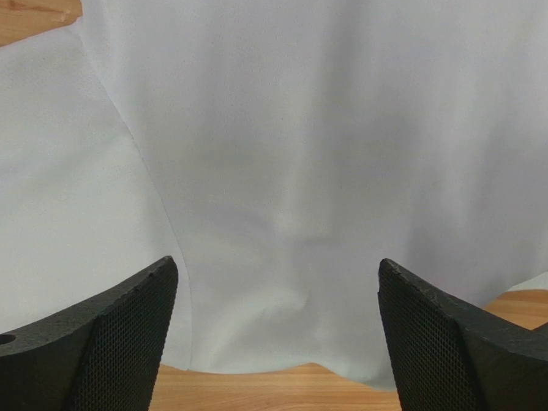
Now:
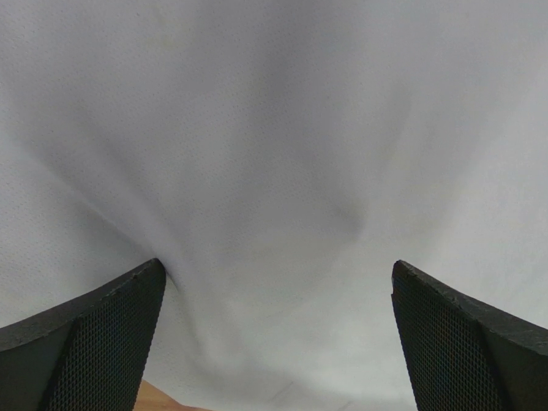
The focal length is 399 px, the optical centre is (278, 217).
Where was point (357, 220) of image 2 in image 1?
[292, 109]
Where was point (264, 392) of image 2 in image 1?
[256, 285]
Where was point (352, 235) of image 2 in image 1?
[291, 123]
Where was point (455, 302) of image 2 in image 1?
on the gripper
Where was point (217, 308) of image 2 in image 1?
[194, 202]
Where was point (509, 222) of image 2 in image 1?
[437, 94]
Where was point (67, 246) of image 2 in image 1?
[69, 158]
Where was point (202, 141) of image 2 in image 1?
[148, 58]
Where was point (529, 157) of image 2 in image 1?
[432, 30]
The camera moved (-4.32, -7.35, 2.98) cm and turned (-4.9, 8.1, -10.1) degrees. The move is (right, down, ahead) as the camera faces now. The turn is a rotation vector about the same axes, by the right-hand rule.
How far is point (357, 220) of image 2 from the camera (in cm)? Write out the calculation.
Same point in image 1: (292, 109)
Lens distortion: small
With the camera's turn undone = (292, 109) rotated by (4.9, -8.1, 10.1) degrees = (258, 71)
Disparity in y = 71 - 220 = -149 px
Pixels from centre = 71 - 217 = -146 px
Depth = (focal length * move down - pixels from centre * move ahead) / disparity = (399 * (-7.35) - (-146) * 2.98) / (-149) = (-2932.65 - (-435.08)) / (-149) = -2497.57 / (-149) = 16.8 cm
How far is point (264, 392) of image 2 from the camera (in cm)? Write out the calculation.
Same point in image 1: (256, 285)
Lens distortion: small
With the camera's turn undone = (256, 285) rotated by (4.9, -8.1, 10.1) degrees = (191, 241)
Disparity in y = 241 - 392 = -151 px
Pixels from centre = 241 - 217 = 24 px
Depth = (focal length * move down - pixels from centre * move ahead) / disparity = (399 * (-7.35) - 24 * 2.98) / (-151) = (-2932.65 - 71.52) / (-151) = -3004.17 / (-151) = 19.9 cm
